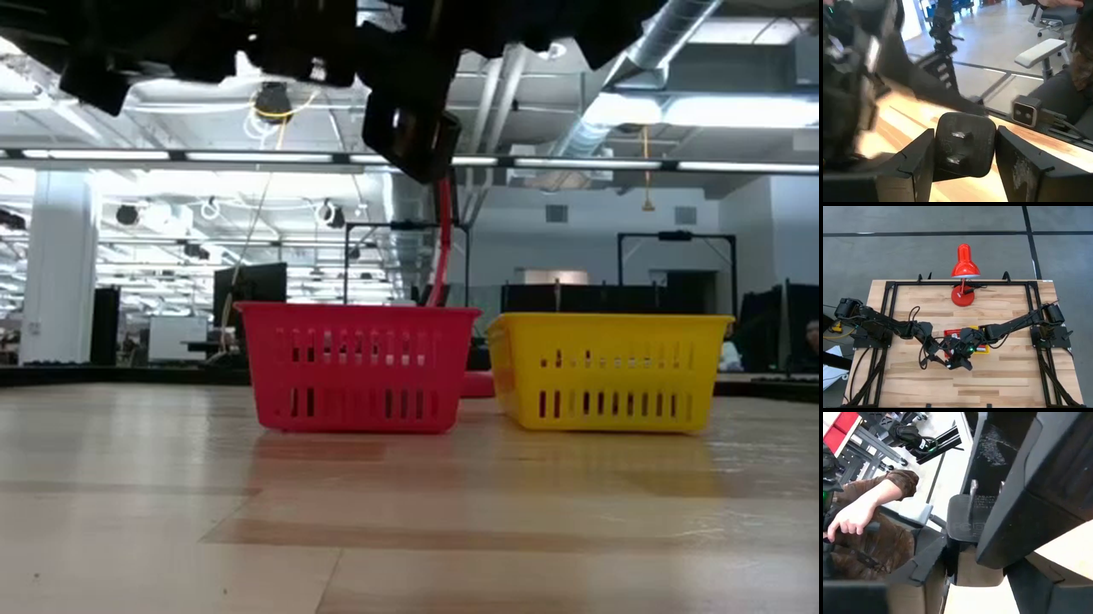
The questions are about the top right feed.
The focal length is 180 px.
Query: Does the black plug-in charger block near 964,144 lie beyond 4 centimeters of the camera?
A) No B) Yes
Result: B
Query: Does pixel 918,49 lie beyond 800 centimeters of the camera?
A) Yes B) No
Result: B
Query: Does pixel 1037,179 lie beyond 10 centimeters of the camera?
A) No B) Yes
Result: A
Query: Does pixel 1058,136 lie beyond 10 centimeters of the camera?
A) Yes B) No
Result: A
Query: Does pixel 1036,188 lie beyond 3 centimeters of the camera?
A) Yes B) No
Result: A
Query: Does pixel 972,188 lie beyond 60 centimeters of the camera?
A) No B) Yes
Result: A
